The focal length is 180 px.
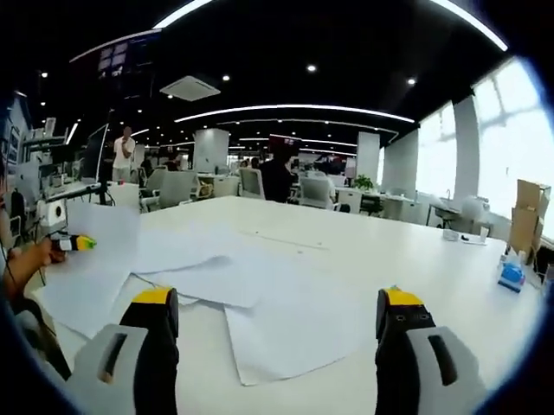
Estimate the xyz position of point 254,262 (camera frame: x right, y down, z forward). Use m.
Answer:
(-0.049, 0.115, 0.388)

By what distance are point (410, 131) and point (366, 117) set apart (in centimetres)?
137.8

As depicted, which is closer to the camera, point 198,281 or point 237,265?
point 198,281

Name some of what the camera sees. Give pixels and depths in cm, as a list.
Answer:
- white table (363, 251): 48.4 cm

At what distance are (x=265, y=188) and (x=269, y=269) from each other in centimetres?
167.7

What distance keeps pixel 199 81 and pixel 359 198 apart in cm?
347.7

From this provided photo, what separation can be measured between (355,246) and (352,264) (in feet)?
0.419

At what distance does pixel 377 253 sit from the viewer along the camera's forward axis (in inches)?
18.33

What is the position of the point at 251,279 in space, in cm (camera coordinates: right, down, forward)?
(-4.8, 13.0, 32.1)

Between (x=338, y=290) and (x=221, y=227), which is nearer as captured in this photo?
(x=338, y=290)

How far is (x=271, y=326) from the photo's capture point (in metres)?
0.209

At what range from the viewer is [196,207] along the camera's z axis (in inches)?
33.70

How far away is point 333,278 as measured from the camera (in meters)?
0.339

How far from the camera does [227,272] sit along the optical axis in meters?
0.332

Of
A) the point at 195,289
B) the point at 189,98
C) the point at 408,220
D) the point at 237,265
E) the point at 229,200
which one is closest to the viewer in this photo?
the point at 195,289

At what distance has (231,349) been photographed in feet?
0.533

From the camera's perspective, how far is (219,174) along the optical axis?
4.655 metres

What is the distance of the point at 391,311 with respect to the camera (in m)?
0.072
